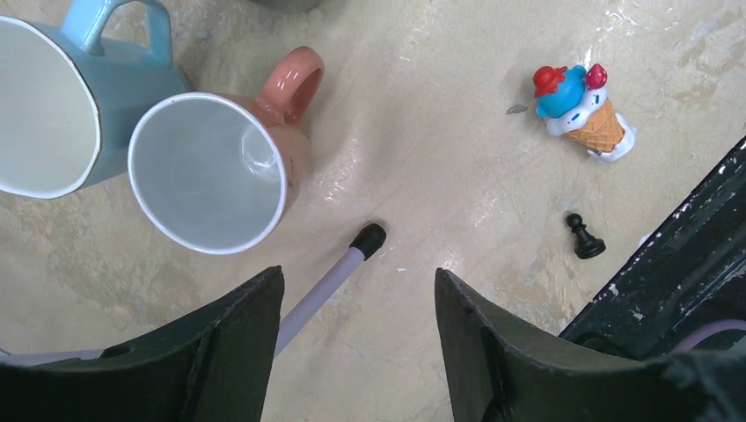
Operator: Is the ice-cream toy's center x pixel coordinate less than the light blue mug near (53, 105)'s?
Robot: No
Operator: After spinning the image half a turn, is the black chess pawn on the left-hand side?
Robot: Yes
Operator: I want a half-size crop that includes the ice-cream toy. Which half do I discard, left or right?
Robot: Left
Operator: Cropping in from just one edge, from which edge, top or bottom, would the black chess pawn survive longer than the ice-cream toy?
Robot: Top
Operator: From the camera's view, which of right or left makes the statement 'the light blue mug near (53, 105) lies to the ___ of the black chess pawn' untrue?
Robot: Right
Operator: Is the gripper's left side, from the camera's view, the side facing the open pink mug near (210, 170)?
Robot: Yes
